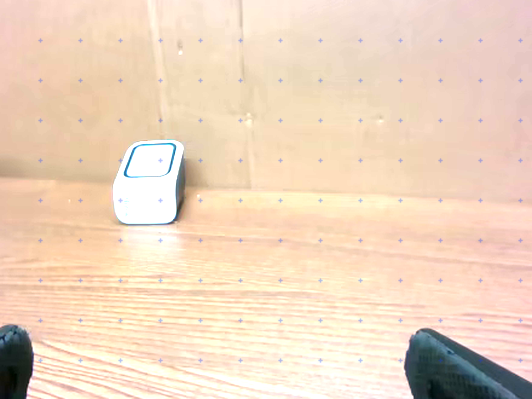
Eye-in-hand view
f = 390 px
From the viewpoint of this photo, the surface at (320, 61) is 22.3 inches away.
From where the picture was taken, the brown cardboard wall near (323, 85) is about 22.8 inches away.
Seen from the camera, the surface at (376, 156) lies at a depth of 24.0 inches.
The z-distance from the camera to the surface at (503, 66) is 20.9 inches.
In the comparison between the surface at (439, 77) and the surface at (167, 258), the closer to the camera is the surface at (167, 258).
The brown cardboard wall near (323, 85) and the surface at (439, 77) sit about 5.9 inches from each other.
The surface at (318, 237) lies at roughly 20.4 inches from the camera.
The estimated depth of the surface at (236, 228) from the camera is 21.5 inches.
